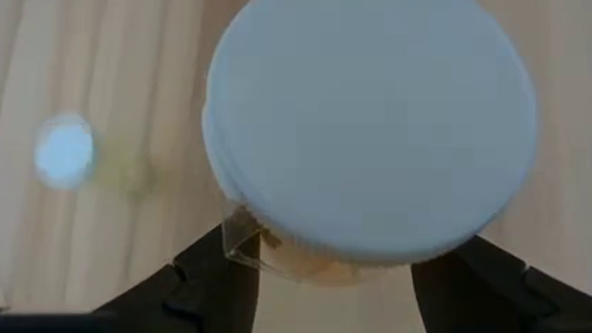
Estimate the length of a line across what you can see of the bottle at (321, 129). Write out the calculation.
Physical span ≈ 4.7 cm
Endpoints: (207, 151), (532, 89)
Apparent span = sqrt((532 - 207)^2 + (151 - 89)^2) = 331 px
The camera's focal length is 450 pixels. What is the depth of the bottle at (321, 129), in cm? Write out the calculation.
Depth = focal length * physical span / apparent span = 450 * 4.7 / 331 = 6.4 cm
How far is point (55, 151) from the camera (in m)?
0.184
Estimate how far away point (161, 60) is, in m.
0.256
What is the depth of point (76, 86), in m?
0.260
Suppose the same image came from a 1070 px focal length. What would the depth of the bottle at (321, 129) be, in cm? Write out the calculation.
Depth = focal length * physical span / apparent span = 1070 * 4.7 / 331 = 15.2 cm
